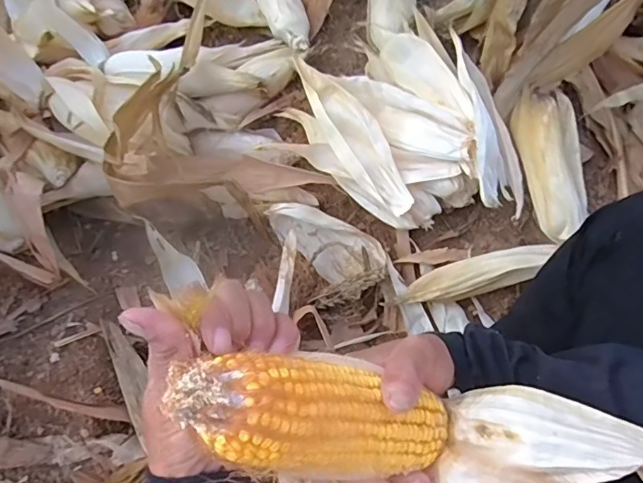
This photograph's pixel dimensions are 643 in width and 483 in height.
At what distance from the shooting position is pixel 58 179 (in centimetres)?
61.5

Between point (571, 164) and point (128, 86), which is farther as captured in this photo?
point (128, 86)

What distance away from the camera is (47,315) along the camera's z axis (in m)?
0.611

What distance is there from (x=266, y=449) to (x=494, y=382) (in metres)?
0.169

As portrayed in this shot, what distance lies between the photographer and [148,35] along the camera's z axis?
71.2 cm

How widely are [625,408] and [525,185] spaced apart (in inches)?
12.84

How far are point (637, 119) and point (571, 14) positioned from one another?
0.625 feet

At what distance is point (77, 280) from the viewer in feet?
2.075

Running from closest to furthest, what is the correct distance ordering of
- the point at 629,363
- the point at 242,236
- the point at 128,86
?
the point at 629,363, the point at 128,86, the point at 242,236

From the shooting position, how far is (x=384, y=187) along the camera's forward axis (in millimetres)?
562

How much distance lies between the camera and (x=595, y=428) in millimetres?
271

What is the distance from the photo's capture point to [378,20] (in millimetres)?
651

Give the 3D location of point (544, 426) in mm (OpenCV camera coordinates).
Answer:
(126, 105, 272)

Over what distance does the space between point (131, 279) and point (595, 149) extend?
66.1 cm

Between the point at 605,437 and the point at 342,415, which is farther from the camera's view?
the point at 605,437

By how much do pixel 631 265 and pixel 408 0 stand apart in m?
0.462

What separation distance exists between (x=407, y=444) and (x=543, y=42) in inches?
20.26

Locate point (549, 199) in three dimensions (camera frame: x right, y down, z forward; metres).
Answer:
(0.256, -0.047, 0.540)

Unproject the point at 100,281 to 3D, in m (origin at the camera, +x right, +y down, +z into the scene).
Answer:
(-0.303, 0.055, 0.660)

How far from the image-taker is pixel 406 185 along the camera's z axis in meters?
0.564

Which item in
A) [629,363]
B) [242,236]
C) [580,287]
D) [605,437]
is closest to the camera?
[605,437]

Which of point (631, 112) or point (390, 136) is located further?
point (631, 112)

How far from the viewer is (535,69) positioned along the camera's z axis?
1.951ft
